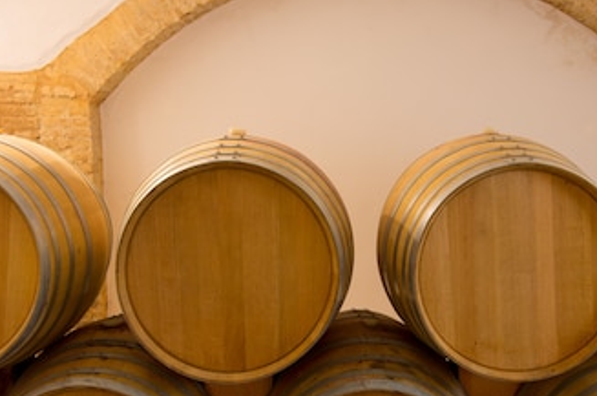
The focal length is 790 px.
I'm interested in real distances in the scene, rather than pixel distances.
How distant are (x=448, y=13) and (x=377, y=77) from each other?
57 cm

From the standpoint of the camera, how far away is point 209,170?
2.20 metres

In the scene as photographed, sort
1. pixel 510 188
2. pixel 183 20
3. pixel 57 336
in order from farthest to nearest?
1. pixel 183 20
2. pixel 57 336
3. pixel 510 188

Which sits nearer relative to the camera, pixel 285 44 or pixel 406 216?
pixel 406 216

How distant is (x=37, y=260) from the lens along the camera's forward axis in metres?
2.19

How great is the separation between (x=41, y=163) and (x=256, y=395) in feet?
3.29

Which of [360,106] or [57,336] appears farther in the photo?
[360,106]

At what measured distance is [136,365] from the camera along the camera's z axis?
2.33 meters

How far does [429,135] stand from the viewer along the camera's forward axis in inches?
189

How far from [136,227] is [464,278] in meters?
0.92

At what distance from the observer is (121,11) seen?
4721 millimetres

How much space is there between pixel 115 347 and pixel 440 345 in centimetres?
99

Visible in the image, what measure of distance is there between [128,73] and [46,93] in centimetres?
48

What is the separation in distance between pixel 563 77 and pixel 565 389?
9.78 ft

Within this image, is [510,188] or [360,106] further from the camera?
[360,106]

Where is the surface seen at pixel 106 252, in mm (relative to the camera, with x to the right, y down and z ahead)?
(-671, 195, 2811)

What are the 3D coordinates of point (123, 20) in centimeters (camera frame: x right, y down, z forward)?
(-100, -101, 472)

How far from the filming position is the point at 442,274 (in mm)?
2158

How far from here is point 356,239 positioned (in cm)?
487

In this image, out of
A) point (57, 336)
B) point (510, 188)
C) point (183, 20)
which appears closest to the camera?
point (510, 188)

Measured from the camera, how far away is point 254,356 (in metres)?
2.22

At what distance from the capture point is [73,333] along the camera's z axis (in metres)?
2.59

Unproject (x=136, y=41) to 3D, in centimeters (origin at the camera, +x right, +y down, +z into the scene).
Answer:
(-93, -90, 470)
